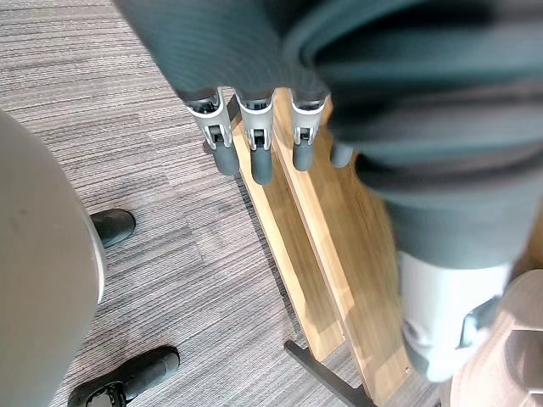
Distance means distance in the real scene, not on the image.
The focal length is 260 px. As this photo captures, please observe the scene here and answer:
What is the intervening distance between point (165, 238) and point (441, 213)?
542 millimetres

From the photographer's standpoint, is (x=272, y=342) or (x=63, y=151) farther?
(x=272, y=342)

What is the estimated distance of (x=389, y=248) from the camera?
1.375ft

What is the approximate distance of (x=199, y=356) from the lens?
53.9 centimetres

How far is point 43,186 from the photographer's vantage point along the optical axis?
0.172 meters

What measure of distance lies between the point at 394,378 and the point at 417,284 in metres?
0.457

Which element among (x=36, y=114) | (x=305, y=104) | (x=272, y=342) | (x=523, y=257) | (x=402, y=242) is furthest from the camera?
(x=272, y=342)

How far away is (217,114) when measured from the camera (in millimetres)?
119

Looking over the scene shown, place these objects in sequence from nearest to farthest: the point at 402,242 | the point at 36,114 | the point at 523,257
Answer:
1. the point at 402,242
2. the point at 523,257
3. the point at 36,114

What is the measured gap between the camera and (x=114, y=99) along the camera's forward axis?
0.497 m

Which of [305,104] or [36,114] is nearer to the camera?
[305,104]

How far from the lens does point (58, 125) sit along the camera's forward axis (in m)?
0.455

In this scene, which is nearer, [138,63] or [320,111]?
[320,111]

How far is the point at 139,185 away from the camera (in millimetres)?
505

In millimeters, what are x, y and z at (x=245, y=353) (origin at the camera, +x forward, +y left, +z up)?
(582, 75, -326)

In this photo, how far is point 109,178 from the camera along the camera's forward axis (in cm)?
48.3

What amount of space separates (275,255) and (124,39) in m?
0.531

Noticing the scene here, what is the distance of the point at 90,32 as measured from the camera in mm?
488

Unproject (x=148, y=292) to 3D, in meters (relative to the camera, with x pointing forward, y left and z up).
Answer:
(0.502, 0.255, -0.163)

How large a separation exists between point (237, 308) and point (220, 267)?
4.08 inches

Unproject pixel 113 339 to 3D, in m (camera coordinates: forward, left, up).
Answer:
(0.473, 0.306, -0.240)

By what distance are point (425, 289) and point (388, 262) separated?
38.9 cm

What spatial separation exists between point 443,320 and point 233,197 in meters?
0.550
